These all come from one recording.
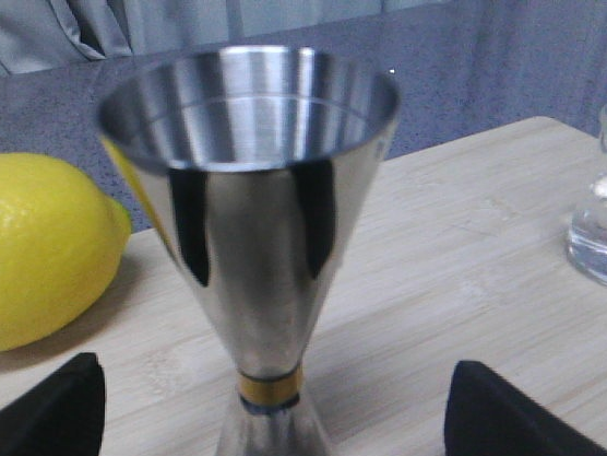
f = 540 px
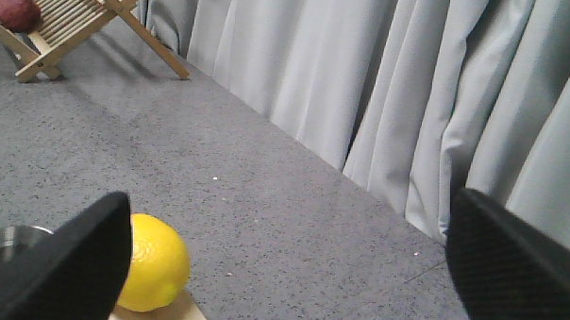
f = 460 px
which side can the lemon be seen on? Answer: left
